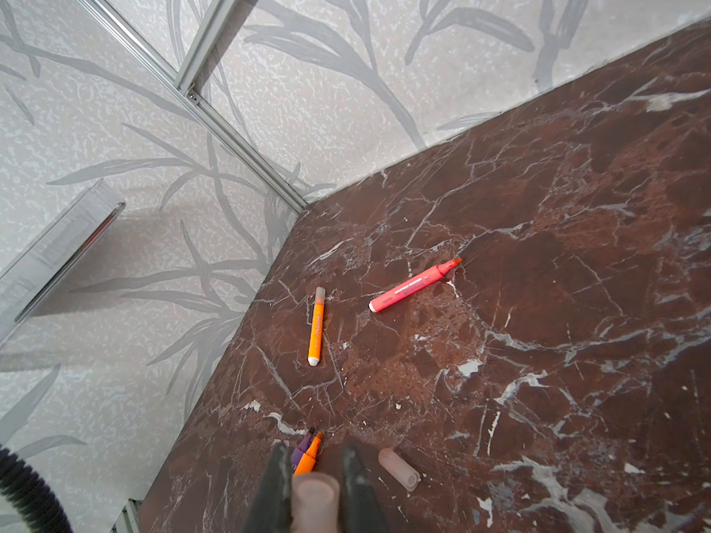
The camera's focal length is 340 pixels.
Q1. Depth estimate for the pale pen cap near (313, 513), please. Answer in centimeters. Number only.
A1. 7.8

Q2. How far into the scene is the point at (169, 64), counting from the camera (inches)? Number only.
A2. 27.7

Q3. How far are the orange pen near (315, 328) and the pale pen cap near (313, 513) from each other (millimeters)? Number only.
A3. 423

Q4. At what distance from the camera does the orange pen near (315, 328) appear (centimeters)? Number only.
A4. 49.6

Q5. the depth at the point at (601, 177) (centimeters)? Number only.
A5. 34.9

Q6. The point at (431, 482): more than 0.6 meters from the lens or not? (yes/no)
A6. no

